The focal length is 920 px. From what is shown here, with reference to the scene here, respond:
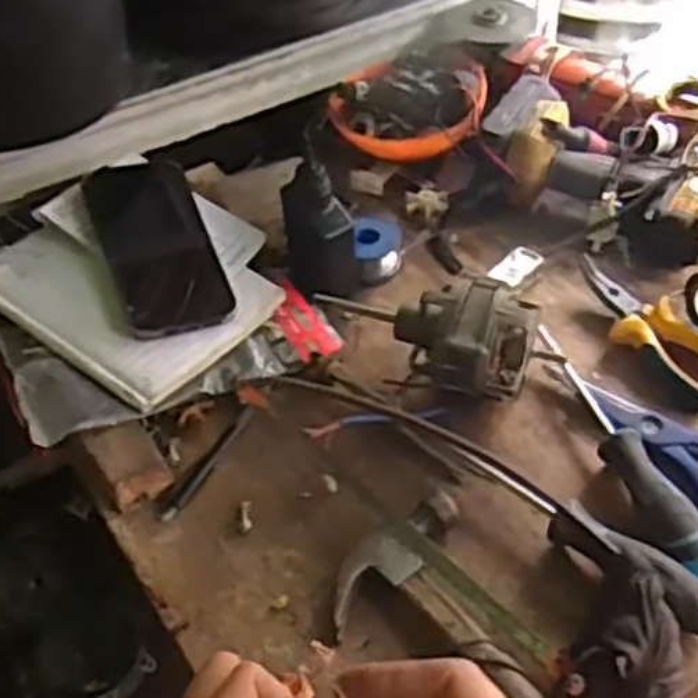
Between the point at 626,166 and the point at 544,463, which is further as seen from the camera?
the point at 626,166

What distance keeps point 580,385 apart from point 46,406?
368 millimetres

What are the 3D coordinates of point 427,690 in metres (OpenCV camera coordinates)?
(0.025, 0.108, 0.287)

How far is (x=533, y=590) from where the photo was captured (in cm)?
55.9

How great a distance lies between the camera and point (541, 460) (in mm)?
632

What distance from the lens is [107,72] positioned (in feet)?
2.48

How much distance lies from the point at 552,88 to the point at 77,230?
0.44 m

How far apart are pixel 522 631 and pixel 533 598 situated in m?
0.03

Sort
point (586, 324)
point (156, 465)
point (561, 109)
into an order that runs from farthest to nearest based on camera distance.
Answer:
point (561, 109)
point (586, 324)
point (156, 465)

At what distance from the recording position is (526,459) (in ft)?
2.08

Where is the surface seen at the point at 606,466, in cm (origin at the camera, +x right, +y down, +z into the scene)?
(17.6, 8.0, 61.5)

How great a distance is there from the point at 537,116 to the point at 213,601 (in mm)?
490

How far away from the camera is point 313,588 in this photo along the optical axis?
1.877 ft

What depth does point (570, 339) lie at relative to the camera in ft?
2.34

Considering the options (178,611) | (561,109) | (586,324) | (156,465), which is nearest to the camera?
(178,611)

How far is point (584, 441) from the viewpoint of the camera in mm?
641

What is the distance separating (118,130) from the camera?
808mm

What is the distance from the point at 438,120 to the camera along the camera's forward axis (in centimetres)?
82.9

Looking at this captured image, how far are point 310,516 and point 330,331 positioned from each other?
0.18m

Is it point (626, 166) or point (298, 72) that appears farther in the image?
point (298, 72)

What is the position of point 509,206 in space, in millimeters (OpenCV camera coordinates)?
(147, -130, 833)

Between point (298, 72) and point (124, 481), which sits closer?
point (124, 481)

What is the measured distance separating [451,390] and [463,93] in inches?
12.03
